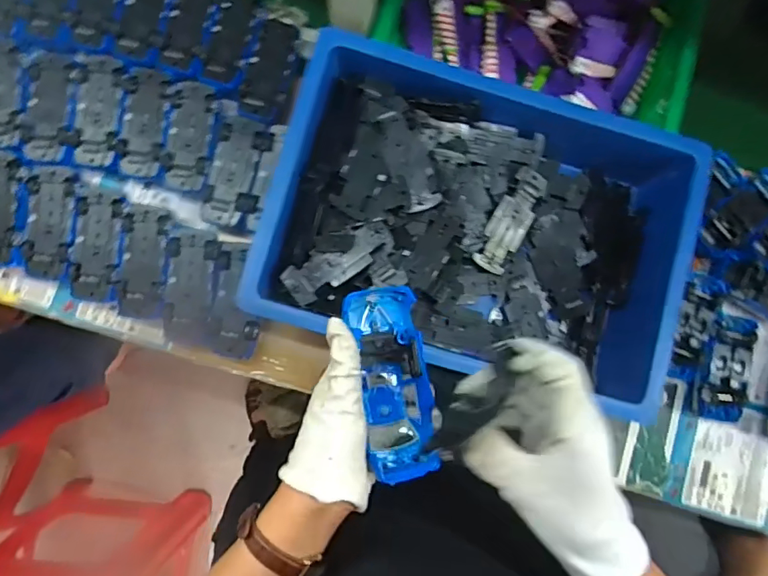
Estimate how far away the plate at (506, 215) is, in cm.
58.1
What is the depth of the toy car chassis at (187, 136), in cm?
57.4
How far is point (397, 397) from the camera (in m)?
0.343
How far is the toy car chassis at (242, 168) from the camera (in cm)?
57.3
